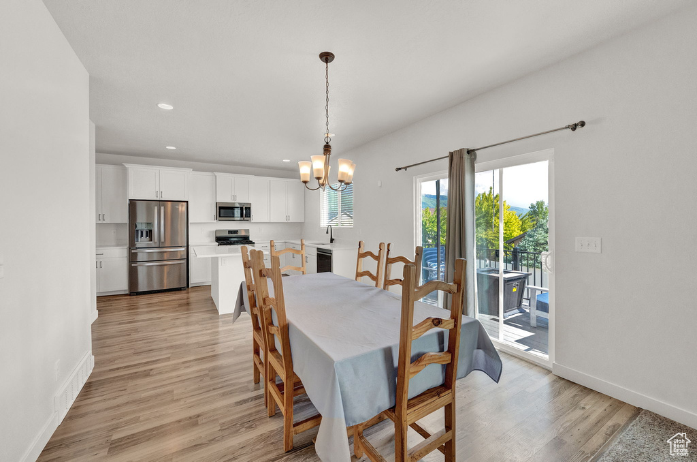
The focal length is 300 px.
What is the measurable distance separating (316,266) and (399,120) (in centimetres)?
275

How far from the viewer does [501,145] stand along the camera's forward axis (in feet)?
9.67

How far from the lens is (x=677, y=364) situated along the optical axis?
1.97 meters

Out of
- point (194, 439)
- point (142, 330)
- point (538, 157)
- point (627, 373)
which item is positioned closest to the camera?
point (194, 439)

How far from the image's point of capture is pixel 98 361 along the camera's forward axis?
287cm

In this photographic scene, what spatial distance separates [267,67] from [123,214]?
4.67m

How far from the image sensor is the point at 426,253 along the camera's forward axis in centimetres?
399

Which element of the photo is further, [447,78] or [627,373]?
[447,78]

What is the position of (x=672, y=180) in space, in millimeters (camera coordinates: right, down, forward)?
(2113, -331, 1976)

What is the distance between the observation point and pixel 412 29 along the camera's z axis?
2100 millimetres

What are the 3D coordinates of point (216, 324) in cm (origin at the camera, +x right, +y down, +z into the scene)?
(-170, 121, 391)

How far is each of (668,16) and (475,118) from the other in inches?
56.9

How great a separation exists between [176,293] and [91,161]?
2.69m

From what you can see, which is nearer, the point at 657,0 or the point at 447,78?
the point at 657,0

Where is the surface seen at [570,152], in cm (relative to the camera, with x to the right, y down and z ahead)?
(180, -63, 246)

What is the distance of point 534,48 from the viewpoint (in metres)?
2.32

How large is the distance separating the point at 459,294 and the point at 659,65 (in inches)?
85.0

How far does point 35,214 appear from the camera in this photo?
1.75 metres

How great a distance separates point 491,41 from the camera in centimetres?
223

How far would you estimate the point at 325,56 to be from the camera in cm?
238

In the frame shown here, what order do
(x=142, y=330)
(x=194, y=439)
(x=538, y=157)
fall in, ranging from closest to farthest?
(x=194, y=439)
(x=538, y=157)
(x=142, y=330)

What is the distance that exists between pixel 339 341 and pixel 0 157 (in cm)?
182

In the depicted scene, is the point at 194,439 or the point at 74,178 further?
the point at 74,178
